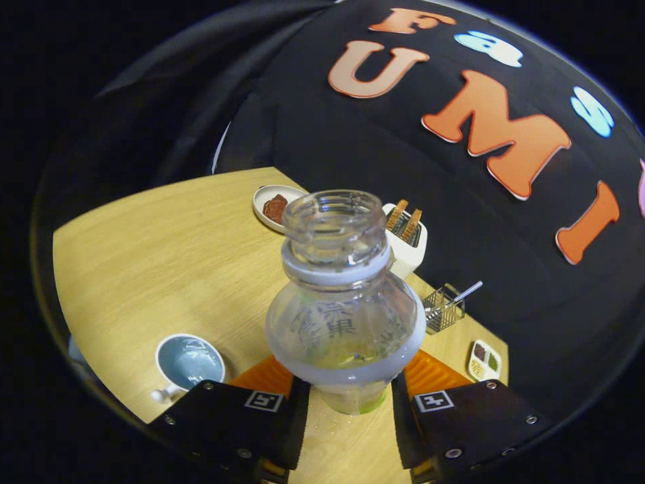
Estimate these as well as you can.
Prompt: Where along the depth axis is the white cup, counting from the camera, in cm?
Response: roughly 20.1 cm

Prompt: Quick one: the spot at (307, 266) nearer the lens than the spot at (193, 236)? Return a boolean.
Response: true

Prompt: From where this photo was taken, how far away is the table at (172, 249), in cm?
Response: roughly 34.8 cm

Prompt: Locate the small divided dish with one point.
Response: (484, 359)

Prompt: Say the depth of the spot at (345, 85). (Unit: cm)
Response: roughly 51.6 cm

